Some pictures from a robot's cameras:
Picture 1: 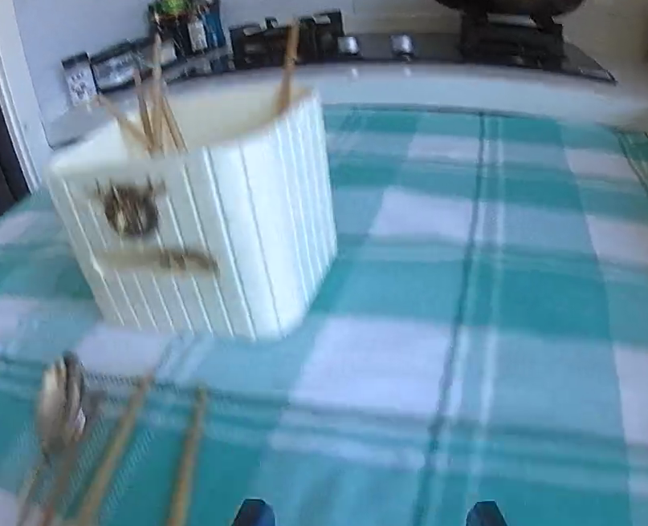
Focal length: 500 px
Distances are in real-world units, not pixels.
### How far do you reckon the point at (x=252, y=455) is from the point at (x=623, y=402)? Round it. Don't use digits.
twenty centimetres

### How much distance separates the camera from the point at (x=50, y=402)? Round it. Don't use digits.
twenty-six centimetres

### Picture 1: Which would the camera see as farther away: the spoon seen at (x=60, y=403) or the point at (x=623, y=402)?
the spoon seen at (x=60, y=403)

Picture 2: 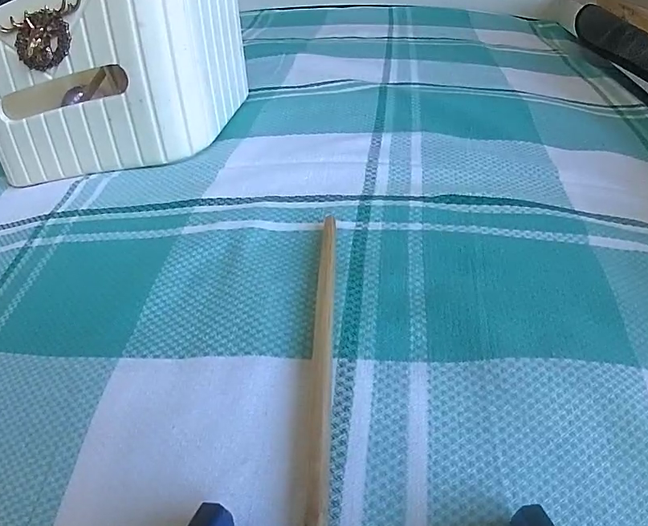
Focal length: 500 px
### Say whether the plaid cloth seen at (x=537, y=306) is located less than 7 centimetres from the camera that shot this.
no

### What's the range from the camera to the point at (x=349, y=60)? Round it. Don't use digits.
forty-two centimetres

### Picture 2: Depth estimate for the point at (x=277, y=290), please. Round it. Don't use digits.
eighteen centimetres

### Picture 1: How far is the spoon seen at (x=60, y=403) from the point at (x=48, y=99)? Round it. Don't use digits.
eighty-four centimetres

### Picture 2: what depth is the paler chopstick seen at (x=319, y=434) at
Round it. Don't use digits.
thirteen centimetres

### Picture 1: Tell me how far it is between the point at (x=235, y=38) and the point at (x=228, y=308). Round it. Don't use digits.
eighty-one centimetres

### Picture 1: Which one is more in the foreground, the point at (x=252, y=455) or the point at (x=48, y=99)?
the point at (x=252, y=455)

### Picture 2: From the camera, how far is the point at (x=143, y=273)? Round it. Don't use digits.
twenty centimetres

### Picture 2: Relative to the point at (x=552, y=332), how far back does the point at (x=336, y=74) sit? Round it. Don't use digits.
twenty-three centimetres

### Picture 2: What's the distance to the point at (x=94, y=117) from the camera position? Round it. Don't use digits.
twenty-six centimetres

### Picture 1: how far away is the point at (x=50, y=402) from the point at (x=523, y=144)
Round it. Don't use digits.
fifty-four centimetres

